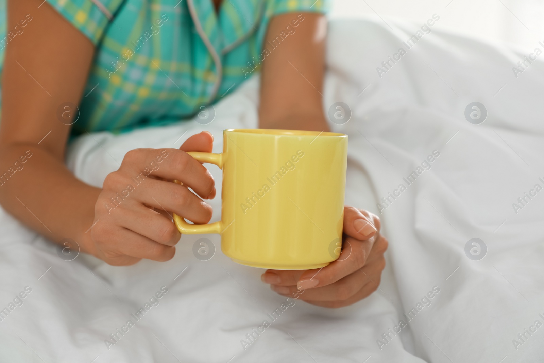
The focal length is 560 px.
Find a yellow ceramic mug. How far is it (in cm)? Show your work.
Pixel: (279, 197)
Edge pixels: (240, 263), (317, 132)
Apparent size = √((317 - 240)² + (263 - 132)²) = 152 px
True size ≈ 10.3 cm
Distance = focal length × true size / apparent size = 560 × 10.3 / 152 = 37.9 cm
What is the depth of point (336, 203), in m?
0.393
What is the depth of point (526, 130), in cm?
52.0
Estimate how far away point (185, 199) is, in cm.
40.1
